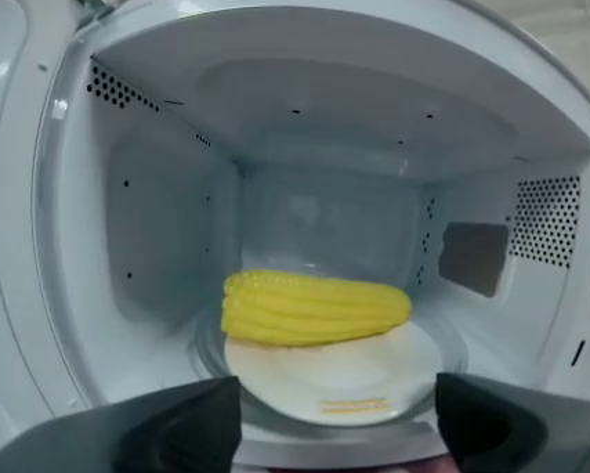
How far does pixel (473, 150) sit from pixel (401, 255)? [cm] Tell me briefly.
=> Just about 20.4 centimeters.
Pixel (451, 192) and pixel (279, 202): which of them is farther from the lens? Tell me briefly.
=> Pixel (279, 202) sits farther back.
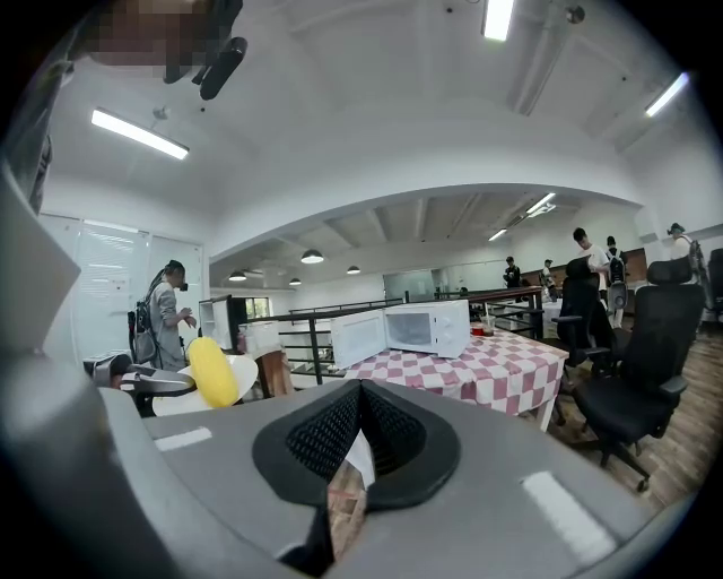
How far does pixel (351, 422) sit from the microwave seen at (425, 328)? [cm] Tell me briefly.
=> Just about 82.3 centimeters.
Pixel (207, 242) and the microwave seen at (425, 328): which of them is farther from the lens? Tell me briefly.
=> Pixel (207, 242) sits farther back.
